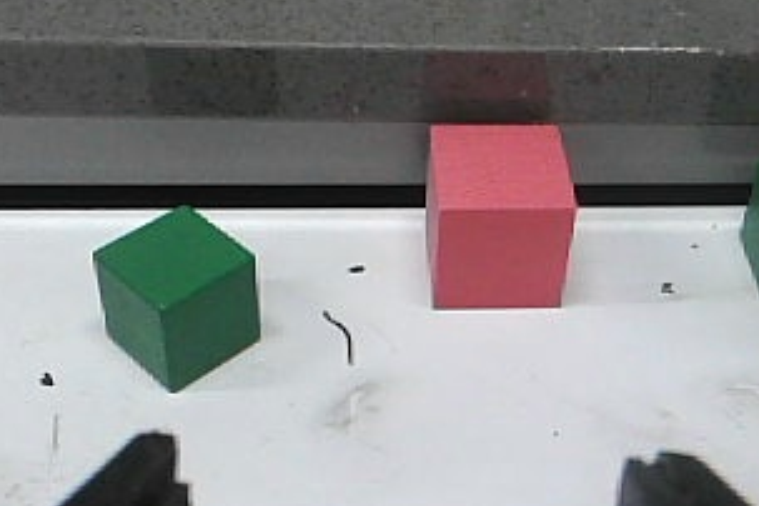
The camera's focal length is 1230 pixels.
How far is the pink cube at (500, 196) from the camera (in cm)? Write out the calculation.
True span: about 8.1 cm
Opposite edges: (500, 126), (500, 306)
Span in pixels = 306 - 126 = 180 px
Distance = focal length * true span / span in pixels = 1230 * 8.1 / 180 = 55.4 cm
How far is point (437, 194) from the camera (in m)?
0.522
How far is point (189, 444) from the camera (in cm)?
48.7
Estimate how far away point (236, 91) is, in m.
0.553
